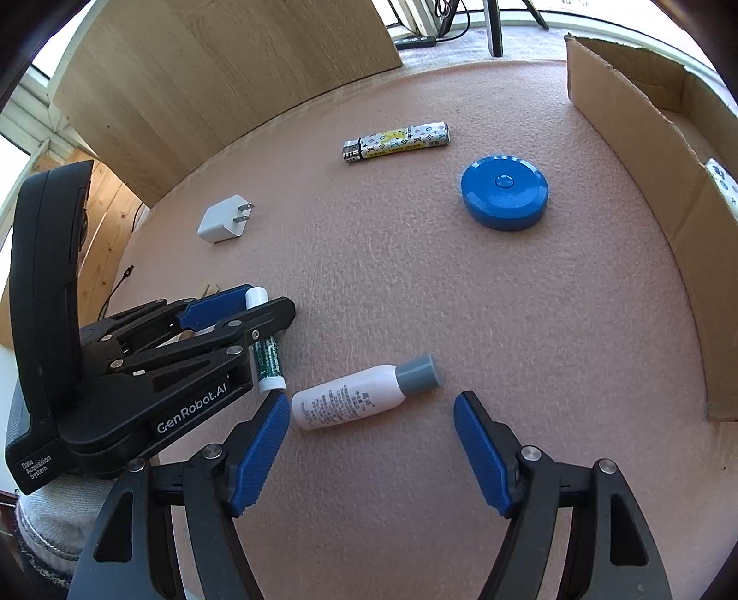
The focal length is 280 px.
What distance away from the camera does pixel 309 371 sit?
15.6cm

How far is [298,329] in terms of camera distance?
0.550 ft

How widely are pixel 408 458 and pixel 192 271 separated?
0.266 meters

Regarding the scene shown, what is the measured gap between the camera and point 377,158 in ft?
0.618

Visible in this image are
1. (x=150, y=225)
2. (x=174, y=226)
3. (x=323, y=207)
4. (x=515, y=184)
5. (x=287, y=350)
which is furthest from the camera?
(x=150, y=225)

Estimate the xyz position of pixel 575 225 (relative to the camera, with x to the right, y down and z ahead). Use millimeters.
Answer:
(110, -51, 118)

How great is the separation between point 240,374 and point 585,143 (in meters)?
0.246

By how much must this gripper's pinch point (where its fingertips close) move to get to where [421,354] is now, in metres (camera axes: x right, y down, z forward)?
(0.023, -0.020, 0.005)

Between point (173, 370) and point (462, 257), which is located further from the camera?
point (462, 257)

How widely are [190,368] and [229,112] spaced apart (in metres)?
0.393

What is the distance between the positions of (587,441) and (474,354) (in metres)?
0.070

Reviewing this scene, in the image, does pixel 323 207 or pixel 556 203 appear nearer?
pixel 556 203

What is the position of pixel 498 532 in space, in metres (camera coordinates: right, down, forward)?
(0.058, 0.096, 0.092)

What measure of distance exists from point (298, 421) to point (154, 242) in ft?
1.357

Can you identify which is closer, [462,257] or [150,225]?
[462,257]

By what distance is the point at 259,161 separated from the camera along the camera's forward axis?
10.46 inches

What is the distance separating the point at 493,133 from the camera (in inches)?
6.13

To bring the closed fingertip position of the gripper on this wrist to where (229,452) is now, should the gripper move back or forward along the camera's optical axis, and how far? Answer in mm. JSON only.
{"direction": "back", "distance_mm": 57}

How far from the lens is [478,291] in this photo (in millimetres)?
131

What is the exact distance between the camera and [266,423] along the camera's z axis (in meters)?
0.090

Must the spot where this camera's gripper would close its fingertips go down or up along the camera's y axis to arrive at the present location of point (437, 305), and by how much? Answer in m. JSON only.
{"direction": "up", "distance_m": 0.044}

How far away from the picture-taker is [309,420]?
131 millimetres

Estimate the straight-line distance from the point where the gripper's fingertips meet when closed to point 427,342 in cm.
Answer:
3.7

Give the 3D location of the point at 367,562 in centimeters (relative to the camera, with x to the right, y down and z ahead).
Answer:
(-0.2, 12.6, 10.8)

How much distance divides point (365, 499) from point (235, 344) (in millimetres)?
97

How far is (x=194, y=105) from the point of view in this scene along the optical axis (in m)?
0.264

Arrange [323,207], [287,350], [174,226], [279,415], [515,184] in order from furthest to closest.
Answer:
1. [174,226]
2. [323,207]
3. [287,350]
4. [515,184]
5. [279,415]
